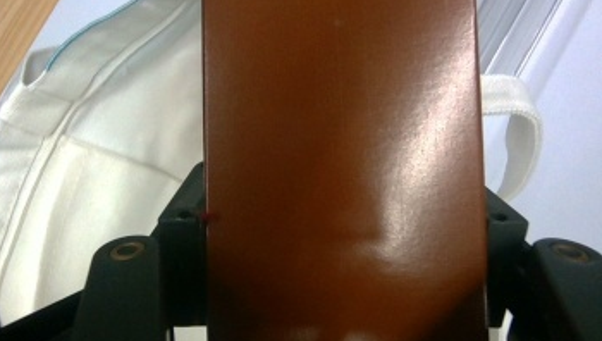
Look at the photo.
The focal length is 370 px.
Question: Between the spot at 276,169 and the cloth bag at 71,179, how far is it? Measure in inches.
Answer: 7.8 inches

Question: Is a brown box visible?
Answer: Yes

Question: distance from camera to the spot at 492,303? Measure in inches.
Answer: 3.1 inches

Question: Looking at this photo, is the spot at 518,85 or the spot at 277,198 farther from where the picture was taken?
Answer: The spot at 518,85

